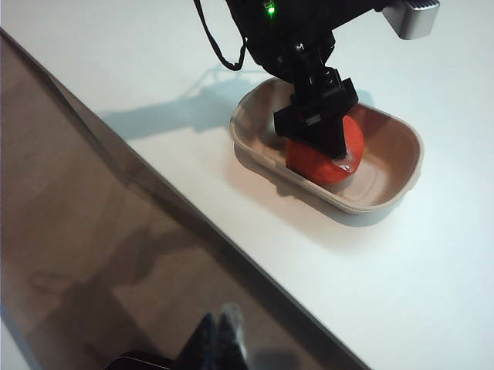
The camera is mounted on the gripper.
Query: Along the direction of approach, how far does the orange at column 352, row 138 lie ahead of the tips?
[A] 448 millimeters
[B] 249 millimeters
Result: B
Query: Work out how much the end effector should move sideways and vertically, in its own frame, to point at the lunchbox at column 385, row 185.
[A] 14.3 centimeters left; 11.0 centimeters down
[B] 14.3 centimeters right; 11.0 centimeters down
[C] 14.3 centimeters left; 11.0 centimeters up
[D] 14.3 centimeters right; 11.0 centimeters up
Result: B
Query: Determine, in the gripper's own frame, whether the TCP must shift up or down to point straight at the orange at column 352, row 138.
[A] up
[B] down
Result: B
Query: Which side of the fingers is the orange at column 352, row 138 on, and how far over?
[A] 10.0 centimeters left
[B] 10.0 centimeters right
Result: B
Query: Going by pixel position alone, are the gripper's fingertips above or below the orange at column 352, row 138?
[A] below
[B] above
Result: A
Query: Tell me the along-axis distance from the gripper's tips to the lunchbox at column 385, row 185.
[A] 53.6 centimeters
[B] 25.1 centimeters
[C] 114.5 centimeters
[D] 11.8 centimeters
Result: B
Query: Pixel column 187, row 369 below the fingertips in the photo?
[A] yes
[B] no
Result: A
